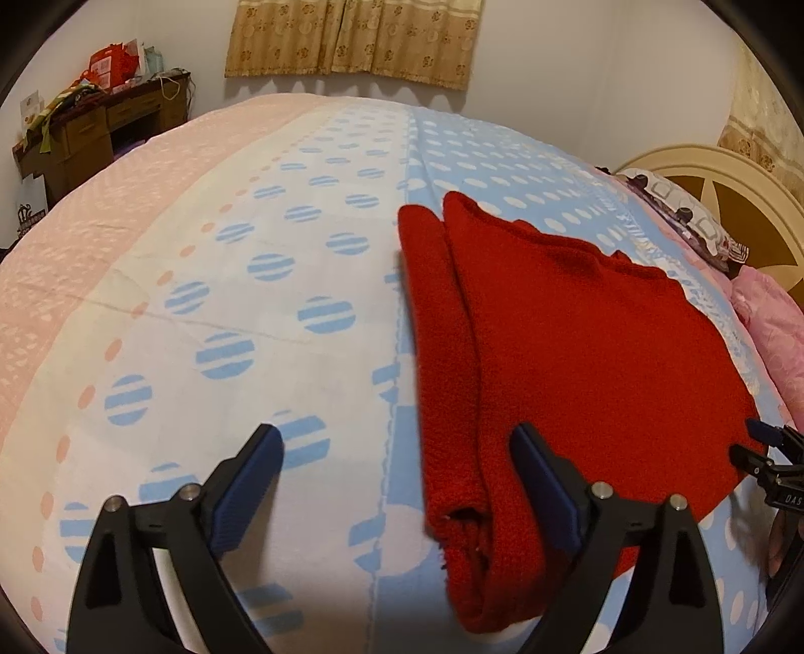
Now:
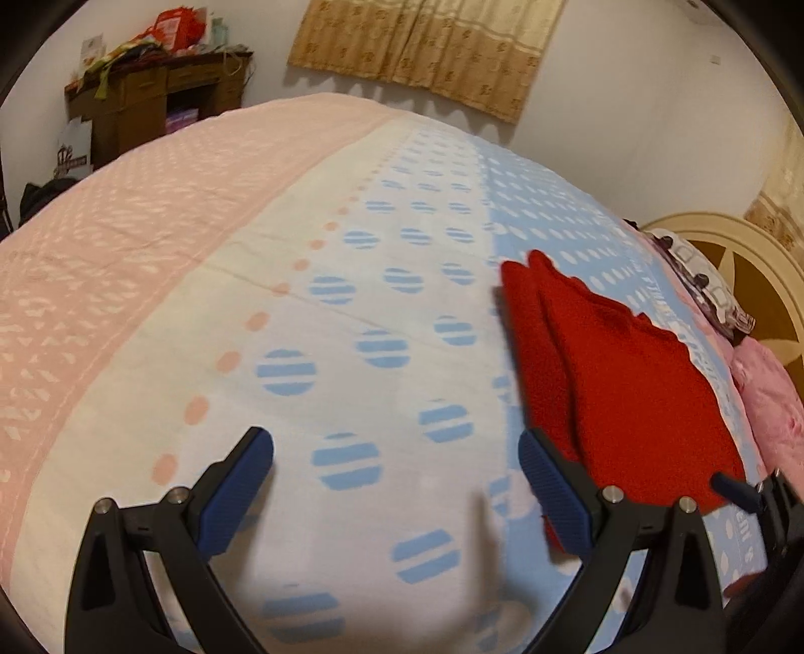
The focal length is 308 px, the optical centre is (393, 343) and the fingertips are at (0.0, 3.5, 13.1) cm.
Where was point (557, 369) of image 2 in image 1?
[463, 339]
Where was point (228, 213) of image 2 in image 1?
[116, 242]
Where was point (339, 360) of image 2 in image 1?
[175, 378]
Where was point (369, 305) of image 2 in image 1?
[221, 305]
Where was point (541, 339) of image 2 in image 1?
[442, 300]
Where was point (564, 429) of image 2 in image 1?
[468, 425]
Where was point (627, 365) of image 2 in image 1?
[599, 316]
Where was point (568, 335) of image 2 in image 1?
[485, 287]
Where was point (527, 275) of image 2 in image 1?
[430, 219]
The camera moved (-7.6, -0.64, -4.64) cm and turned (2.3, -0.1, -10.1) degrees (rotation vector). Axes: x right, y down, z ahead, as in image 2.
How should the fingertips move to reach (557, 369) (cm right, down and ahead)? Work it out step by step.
Same point in image 1: (463, 339)
Lens distortion: too large to triangulate
Depth: about 17.5 cm
Right of the camera: about 10.4 cm
Down from the camera: about 1.7 cm
Offset = (right, down, depth) - fingertips = (10.4, 1.7, 17.5) - (0.0, 3.5, 13.1) = (10.4, -1.8, 4.4) cm
Is that point where the fingertips would close? no
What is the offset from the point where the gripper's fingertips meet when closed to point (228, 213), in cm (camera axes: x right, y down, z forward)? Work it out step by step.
Same point in image 1: (116, 242)
Lens distortion: too large to triangulate
Depth: about 22.2 cm
Right of the camera: about -14.3 cm
Down from the camera: about -11.3 cm
Offset = (right, down, depth) - fingertips = (-14.3, -11.3, 22.2) - (0.0, 3.5, 13.1) = (-14.3, -14.8, 9.1) cm
Is that point where the fingertips would close? no
